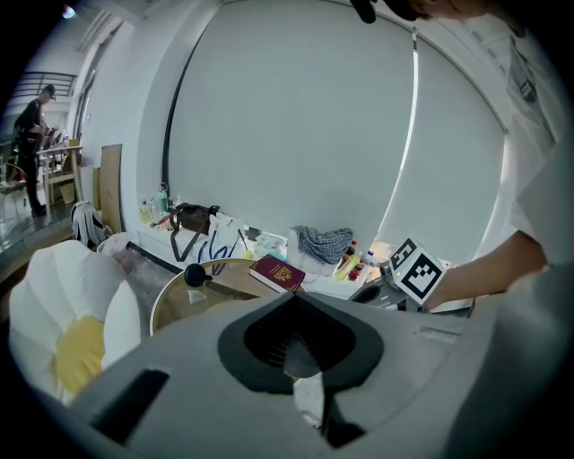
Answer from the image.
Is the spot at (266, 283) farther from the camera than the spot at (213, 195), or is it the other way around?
I'd go with the spot at (213, 195).
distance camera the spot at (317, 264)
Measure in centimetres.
It's about 76.3 cm away.
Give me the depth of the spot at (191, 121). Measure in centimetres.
69.2 cm, roughly.
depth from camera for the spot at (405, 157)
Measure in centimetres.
65.5 cm from the camera.
